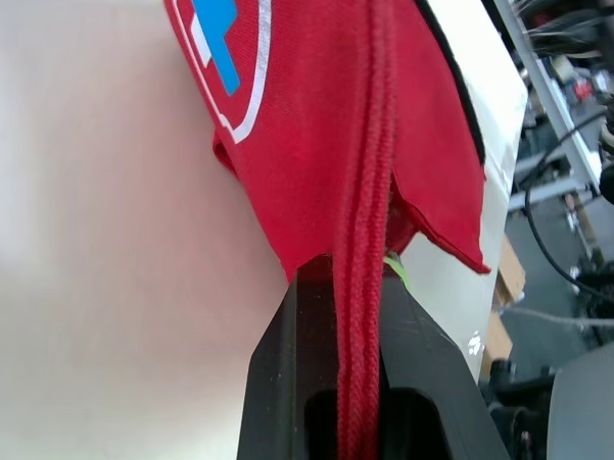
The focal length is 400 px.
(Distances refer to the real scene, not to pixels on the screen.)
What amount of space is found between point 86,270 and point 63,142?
0.137 ft

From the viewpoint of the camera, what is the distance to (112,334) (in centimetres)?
12.1

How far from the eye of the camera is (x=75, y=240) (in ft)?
0.393

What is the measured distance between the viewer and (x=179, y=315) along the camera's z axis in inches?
5.41

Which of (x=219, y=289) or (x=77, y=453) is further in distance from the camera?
(x=219, y=289)

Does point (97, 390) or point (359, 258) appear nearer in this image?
point (359, 258)

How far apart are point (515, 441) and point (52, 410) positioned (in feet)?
1.076

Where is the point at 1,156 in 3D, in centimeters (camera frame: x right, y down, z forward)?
(-8.7, -2.1, 11.2)

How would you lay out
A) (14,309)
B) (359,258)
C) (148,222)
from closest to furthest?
(359,258)
(14,309)
(148,222)

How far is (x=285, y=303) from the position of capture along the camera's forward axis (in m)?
0.068

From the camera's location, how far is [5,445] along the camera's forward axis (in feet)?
0.311

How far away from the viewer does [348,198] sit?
0.065 m

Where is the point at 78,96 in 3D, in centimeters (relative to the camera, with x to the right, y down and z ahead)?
(-7.7, -4.5, 13.3)

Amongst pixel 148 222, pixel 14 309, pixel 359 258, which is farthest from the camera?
pixel 148 222

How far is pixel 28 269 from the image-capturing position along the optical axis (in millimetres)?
108

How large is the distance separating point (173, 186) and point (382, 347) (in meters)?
0.112

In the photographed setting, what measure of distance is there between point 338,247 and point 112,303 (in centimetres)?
9.0

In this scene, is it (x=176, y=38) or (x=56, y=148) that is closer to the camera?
(x=56, y=148)

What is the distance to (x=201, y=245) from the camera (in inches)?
5.95

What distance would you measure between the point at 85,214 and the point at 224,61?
0.221ft

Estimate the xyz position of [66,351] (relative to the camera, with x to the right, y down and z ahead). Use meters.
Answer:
(-0.066, 0.034, 0.110)

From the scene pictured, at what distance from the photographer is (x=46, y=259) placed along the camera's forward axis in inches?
4.43
